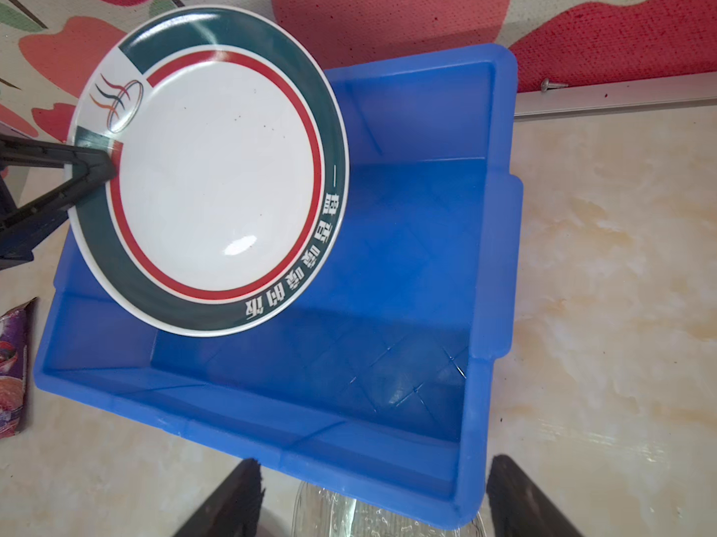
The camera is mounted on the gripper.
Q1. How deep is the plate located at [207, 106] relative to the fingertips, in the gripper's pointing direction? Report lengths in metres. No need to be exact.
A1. 0.18 metres along the approach axis.

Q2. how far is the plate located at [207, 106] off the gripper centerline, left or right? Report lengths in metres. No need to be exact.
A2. That's 0.10 metres left.

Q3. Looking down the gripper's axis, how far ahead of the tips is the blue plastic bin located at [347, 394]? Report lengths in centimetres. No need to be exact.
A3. Approx. 15 centimetres.

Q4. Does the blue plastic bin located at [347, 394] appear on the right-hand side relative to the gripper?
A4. nope

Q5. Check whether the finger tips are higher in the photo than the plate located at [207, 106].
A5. Nope.

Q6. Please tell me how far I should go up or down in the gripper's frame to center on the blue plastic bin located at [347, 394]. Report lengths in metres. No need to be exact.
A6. Move 0.11 metres down.

